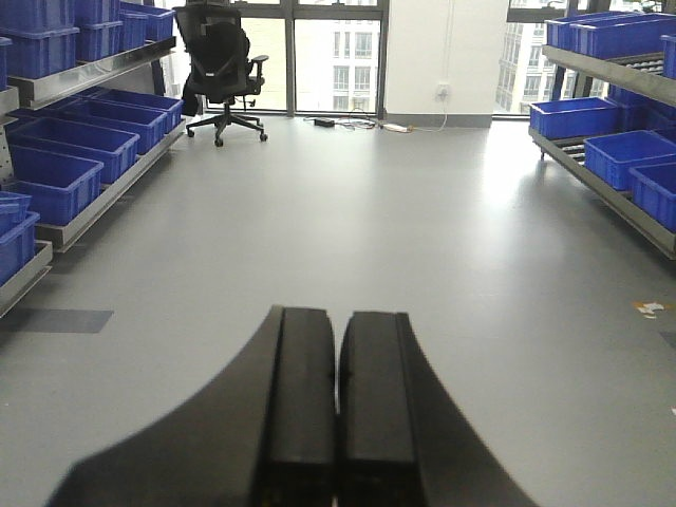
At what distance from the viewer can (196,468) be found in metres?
0.067

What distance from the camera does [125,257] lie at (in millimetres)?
2191

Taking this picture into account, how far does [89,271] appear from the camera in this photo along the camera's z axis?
2.069 metres

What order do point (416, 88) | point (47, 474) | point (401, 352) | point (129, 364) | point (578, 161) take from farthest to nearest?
point (416, 88) > point (578, 161) > point (129, 364) > point (47, 474) > point (401, 352)

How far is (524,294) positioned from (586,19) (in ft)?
6.349

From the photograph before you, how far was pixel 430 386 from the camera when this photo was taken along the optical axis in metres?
0.094

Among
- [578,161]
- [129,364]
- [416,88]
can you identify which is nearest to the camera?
[129,364]

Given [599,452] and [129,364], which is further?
[129,364]

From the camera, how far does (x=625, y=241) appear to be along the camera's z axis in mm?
2414

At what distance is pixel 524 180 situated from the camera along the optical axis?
3175mm

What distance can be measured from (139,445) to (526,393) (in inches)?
62.68

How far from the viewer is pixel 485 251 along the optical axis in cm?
230.1

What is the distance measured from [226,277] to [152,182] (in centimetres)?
126.8

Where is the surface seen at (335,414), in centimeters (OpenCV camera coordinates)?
(0.1, 3.1, 8.9)

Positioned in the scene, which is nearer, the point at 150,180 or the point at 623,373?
the point at 623,373

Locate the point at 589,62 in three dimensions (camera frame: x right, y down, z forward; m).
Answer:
(1.342, -0.872, 2.756)

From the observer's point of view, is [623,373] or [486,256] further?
[486,256]

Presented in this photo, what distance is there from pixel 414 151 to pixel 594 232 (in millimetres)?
1506

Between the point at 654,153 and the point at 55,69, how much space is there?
268.4cm

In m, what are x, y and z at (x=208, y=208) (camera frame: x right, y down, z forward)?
(-0.637, -0.111, 2.696)

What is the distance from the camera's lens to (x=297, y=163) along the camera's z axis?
344.5 cm

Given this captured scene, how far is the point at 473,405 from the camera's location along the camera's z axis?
4.729 feet

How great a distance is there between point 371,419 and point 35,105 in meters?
2.016
